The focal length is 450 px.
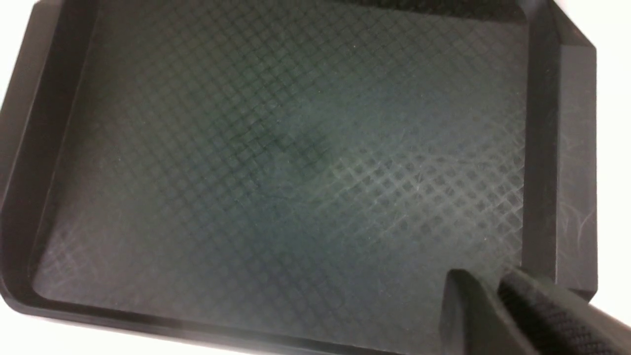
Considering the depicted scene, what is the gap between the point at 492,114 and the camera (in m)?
0.337

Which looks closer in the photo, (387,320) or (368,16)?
(387,320)

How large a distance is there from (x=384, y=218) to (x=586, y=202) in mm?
134

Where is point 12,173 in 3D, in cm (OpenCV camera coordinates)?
(-23.3, -0.9, 33.4)

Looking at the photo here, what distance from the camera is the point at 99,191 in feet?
1.134

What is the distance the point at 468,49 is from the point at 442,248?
158mm

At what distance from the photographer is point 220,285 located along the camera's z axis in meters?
0.321

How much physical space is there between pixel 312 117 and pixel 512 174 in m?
0.154

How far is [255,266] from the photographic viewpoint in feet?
1.059

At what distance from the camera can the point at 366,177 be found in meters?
0.333

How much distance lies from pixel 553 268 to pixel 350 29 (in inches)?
9.14

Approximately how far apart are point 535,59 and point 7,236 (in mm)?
415

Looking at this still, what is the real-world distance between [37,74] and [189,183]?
151 millimetres

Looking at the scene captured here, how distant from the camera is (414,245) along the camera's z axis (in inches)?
12.53

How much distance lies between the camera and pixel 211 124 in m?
0.352

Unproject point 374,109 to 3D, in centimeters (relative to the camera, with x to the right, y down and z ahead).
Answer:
(3.8, -5.9, 34.6)

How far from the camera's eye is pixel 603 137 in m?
0.329

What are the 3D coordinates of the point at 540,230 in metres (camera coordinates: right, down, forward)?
(0.146, 0.030, 0.304)

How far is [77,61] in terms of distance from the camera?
14.64 inches
